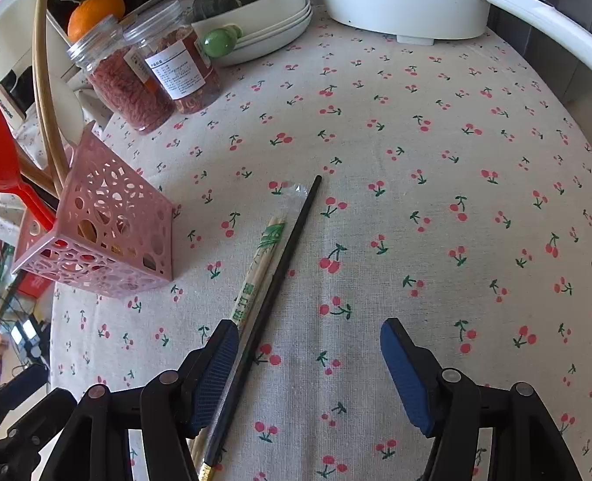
Which is nearest the camera out of the black chopstick at <274, 279> and point <365, 340>? Format: JSON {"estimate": "point <365, 340>"}
I'd like the distance from the camera to the pink lattice holder. Give it in millimeters. Format: JSON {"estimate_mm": 118}
